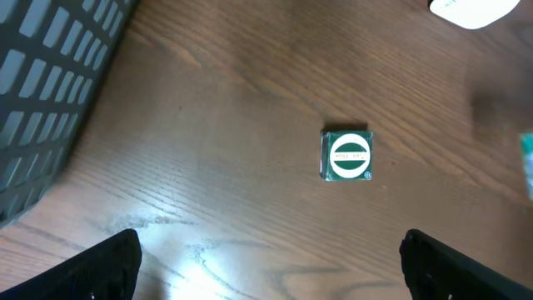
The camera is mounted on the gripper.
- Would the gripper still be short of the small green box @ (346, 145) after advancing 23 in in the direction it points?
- no
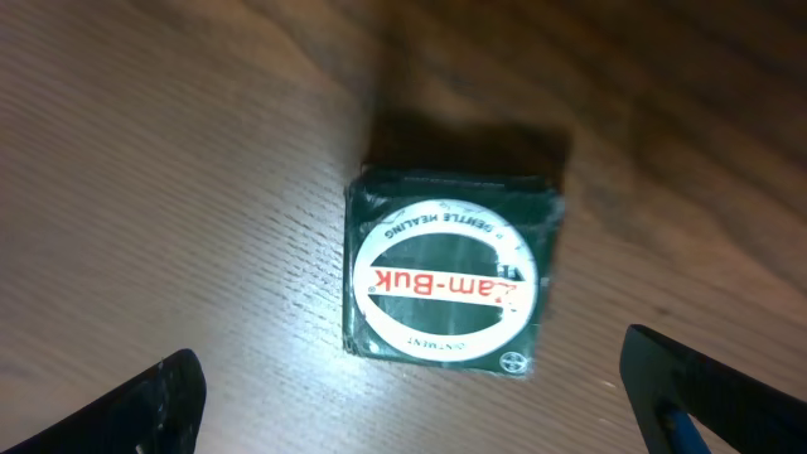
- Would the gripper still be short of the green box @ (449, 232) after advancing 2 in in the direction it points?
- no
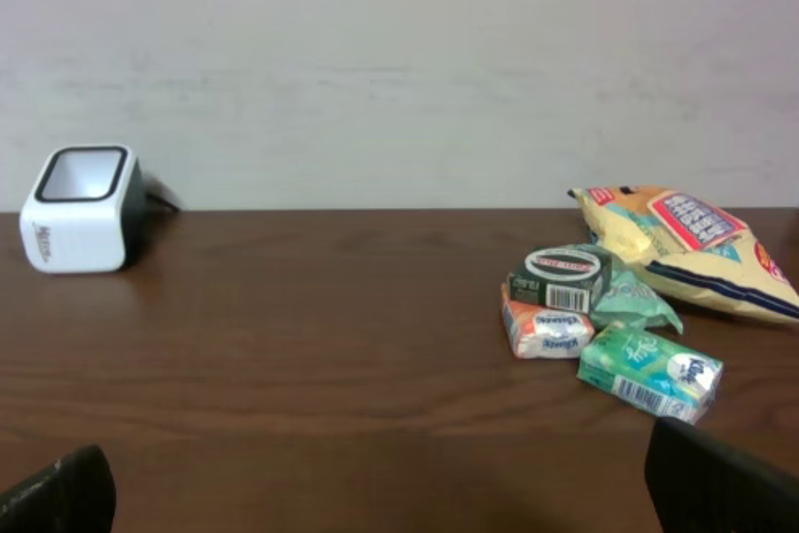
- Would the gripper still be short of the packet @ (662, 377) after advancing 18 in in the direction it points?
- no
